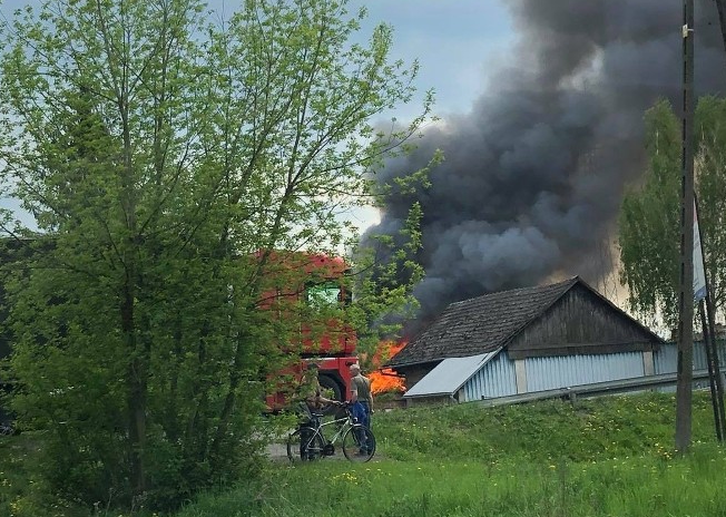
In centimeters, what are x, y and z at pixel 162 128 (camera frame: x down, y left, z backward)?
(-172, 267, -1432)

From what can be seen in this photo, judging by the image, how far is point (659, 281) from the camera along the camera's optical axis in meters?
41.8

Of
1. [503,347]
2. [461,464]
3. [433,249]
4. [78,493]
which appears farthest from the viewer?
[433,249]

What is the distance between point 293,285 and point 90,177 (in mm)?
3063

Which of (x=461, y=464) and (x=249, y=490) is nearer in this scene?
(x=249, y=490)

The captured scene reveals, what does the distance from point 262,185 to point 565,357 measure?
25.4m

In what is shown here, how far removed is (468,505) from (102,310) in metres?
5.48

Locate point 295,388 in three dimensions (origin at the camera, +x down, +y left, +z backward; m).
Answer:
(1.83, 0.95, -15.25)

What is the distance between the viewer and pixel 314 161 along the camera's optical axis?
15.1 metres

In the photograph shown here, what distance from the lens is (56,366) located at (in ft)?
46.9

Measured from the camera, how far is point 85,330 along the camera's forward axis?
14.4 metres

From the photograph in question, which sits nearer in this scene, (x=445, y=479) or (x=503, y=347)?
(x=445, y=479)

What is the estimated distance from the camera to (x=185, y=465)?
14456mm

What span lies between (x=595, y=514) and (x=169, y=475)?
5.80m

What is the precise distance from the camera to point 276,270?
14.8 m

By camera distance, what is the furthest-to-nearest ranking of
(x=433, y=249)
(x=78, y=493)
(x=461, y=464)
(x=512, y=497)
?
(x=433, y=249), (x=461, y=464), (x=78, y=493), (x=512, y=497)

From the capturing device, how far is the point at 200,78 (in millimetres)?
14420

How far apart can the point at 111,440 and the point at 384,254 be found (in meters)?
4.52

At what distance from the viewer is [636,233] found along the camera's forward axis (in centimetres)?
4262

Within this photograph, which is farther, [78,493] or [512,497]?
[78,493]

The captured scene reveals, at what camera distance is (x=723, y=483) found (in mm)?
12532

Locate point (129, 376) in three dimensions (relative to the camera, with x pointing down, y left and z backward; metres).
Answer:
(1.56, 3.10, -14.43)

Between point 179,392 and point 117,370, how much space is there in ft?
3.05
